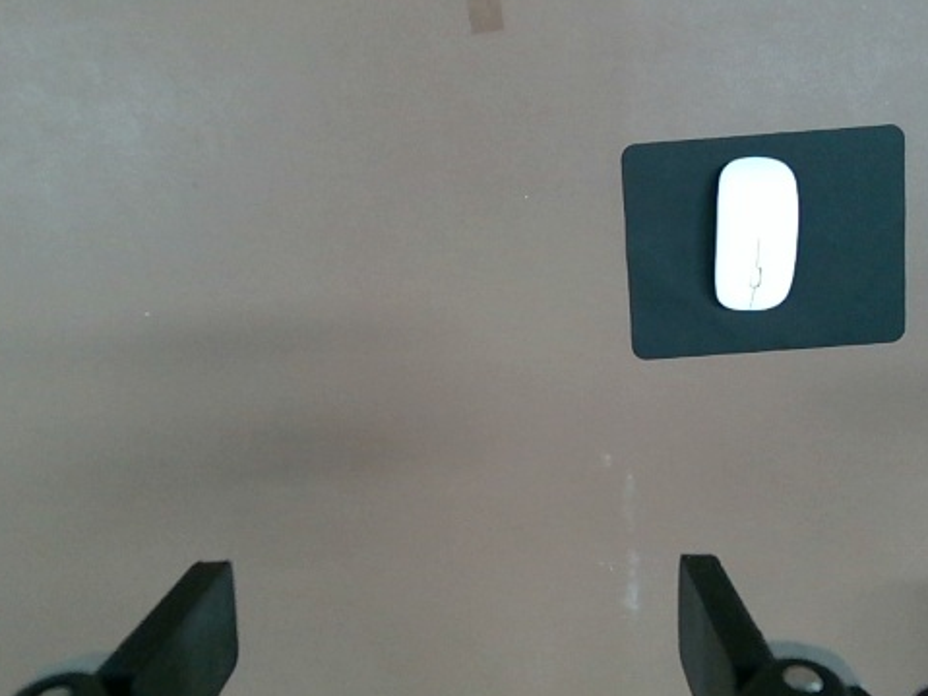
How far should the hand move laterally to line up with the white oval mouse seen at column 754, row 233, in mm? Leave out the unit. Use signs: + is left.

-189

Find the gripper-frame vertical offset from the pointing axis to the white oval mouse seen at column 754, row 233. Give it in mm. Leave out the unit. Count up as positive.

68

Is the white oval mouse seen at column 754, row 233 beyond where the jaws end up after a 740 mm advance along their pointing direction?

No

